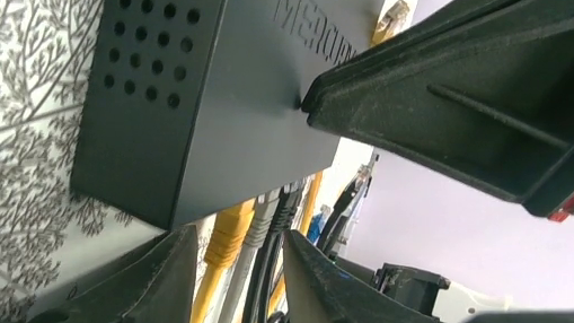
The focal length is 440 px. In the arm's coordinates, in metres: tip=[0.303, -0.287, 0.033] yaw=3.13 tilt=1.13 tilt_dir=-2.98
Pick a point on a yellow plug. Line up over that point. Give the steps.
Yellow plug: at (222, 236)
Spot straight below the gripper: (194, 221)
Offset right in the picture ~ 0.008 m
Offset up in the picture ~ -0.013 m
Picture right, in the arm's axes = (cos(yaw), sin(yaw)) = (cos(3.13), sin(3.13)) = (-1.000, 0.012)
Picture up, in the arm's axes = (-sin(yaw), cos(yaw)) = (-0.012, -1.000)
Move = offset right * picture right + offset up * picture up = 0.008 * (-1.000, 0.012) + (-0.013) * (-0.012, -1.000) = (-0.008, 0.013) m
New position = tip + move = (0.303, -0.287) + (-0.008, 0.013) = (0.295, -0.274) m
Length of the move = sqrt((-0.008)**2 + 0.013**2) = 0.015 m
Lined up to begin with (within 0.02 m)? 0.015 < 0.02, so yes
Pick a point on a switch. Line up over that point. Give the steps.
Switch: at (228, 44)
Spot straight below the gripper: (194, 221)
Offset right in the picture ~ -0.018 m (measured in the arm's xy plane; from this camera angle, the point appears right of the landing spot)
Offset up in the picture ~ 0.077 m
Picture right, in the arm's axes = (cos(yaw), sin(yaw)) = (cos(3.13), sin(3.13)) = (-1.000, 0.012)
Picture up, in the arm's axes = (-sin(yaw), cos(yaw)) = (-0.012, -1.000)
Move = offset right * picture right + offset up * picture up = -0.018 * (-1.000, 0.012) + 0.077 * (-0.012, -1.000) = (0.017, -0.077) m
New position = tip + move = (0.303, -0.287) + (0.017, -0.077) = (0.320, -0.364) m
Length of the move = sqrt(0.017**2 + (-0.077)**2) = 0.079 m
Lined up to begin with (within 0.02 m)? 0.079 >= 0.02, so no
